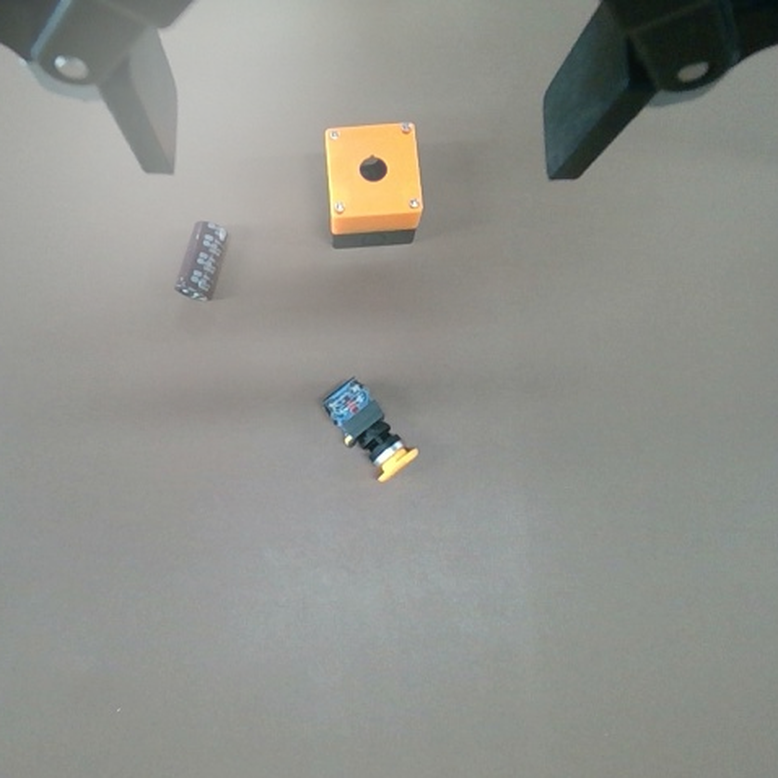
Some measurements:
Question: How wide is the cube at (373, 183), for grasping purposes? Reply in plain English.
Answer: Maybe 7.4 cm.

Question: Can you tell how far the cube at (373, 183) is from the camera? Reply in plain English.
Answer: It's 49.4 cm away.

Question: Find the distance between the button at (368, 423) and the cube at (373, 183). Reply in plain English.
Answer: About 18.9 cm, straight-line.

